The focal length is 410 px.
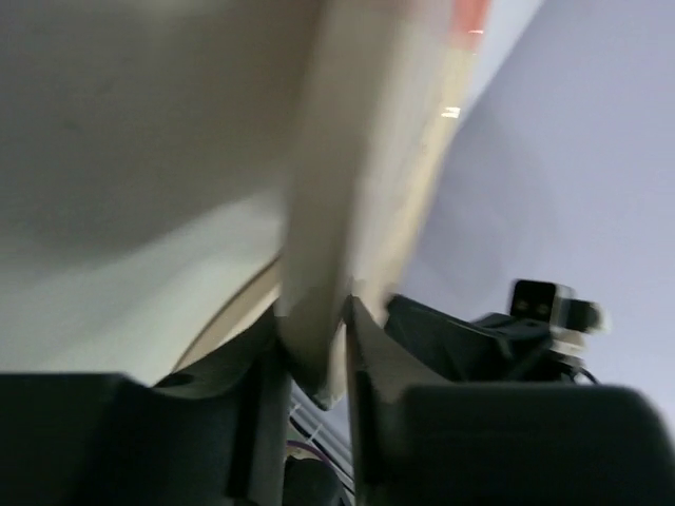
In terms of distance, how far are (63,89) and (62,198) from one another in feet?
0.09

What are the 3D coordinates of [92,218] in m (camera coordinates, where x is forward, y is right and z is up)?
(0.109, -0.065, 0.010)

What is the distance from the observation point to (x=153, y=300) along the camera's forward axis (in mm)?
162

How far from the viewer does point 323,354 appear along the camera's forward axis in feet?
0.40

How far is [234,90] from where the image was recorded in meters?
0.12

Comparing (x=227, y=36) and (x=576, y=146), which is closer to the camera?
(x=227, y=36)

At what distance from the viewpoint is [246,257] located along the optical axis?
0.676 ft

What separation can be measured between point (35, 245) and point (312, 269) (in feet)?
0.23

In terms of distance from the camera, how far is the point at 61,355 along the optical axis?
0.14 m

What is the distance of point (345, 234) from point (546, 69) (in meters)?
0.41

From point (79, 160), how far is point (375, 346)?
8.1cm

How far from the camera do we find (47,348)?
13.0cm

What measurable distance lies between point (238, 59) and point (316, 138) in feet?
0.11

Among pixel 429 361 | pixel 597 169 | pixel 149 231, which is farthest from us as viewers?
pixel 597 169

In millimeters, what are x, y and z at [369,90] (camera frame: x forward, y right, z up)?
(103, 8, 41)

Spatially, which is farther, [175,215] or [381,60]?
[175,215]

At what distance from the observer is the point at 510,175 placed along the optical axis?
46.0 cm

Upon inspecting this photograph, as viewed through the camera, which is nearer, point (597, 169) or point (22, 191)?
point (22, 191)

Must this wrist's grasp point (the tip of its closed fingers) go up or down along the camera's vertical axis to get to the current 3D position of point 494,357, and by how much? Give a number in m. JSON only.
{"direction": "down", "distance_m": 0.047}

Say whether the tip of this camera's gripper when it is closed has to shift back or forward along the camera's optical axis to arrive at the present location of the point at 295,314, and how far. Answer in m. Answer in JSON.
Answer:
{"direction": "back", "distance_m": 0.030}

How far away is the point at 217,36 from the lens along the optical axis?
103mm

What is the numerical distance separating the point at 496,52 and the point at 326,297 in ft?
1.06

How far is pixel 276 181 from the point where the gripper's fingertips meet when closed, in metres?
0.06

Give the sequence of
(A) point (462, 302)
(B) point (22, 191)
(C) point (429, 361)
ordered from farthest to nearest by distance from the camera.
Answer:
1. (A) point (462, 302)
2. (C) point (429, 361)
3. (B) point (22, 191)

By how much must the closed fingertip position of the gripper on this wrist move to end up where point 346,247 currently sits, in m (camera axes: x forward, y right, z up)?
(-0.037, 0.009, 0.020)

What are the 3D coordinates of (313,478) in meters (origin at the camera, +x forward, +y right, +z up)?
(0.381, -0.021, -0.207)

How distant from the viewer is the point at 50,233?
0.332ft
